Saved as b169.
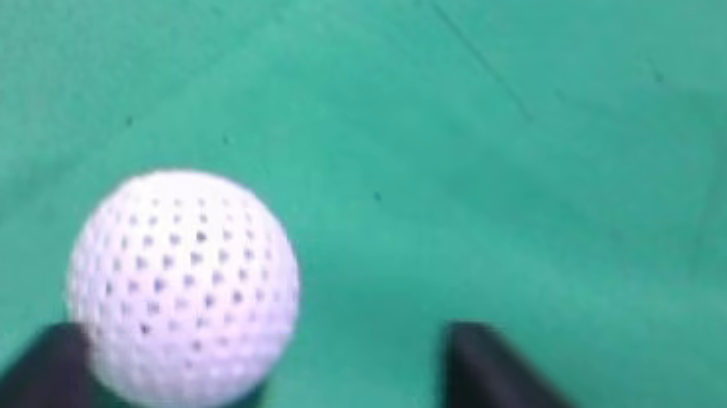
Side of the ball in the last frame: left.
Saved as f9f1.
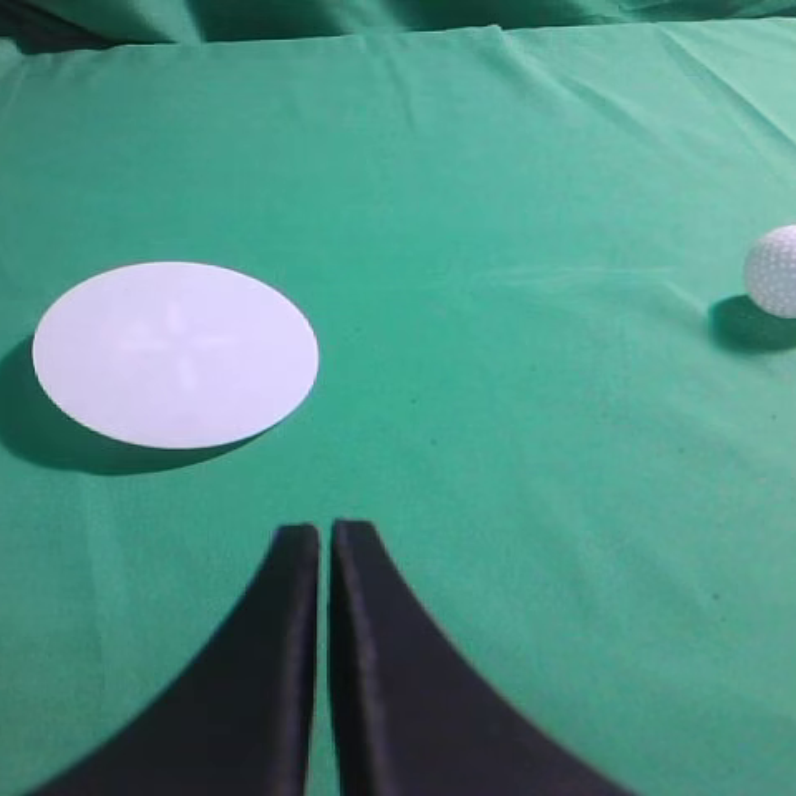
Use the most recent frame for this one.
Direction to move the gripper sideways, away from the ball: left.
